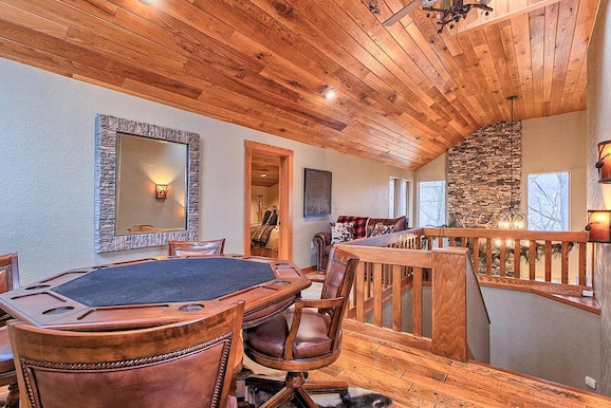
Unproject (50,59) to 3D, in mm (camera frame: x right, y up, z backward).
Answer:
(-1998, 1126, -2277)

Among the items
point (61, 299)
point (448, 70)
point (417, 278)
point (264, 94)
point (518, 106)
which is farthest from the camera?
point (518, 106)

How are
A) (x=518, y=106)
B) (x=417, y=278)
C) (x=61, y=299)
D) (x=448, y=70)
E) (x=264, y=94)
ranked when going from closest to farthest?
(x=61, y=299) → (x=417, y=278) → (x=264, y=94) → (x=448, y=70) → (x=518, y=106)

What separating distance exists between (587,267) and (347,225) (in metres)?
3.28

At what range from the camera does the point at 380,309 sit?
99.6 inches

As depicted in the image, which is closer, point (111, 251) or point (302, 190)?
point (111, 251)

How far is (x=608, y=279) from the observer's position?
266cm

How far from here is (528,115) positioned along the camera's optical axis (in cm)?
703

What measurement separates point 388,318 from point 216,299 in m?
2.93

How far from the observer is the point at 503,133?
297 inches

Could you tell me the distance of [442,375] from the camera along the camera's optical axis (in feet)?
6.15

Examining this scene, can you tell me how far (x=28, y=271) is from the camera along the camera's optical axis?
226cm

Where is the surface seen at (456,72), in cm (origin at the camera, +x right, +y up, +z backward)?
(211, 184, -432)

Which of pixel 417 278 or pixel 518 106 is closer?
pixel 417 278

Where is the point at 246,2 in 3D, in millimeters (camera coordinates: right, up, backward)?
(-474, 1607, -2400)

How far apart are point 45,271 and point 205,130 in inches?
82.1

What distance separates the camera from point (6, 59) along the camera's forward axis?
2.13 meters

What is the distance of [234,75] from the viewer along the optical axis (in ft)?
10.3

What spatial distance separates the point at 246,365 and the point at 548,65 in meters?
5.55

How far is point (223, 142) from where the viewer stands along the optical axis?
3.78 metres

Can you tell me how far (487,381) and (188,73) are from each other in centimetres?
341

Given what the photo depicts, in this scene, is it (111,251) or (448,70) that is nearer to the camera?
(111,251)

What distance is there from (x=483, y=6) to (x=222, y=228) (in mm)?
3323
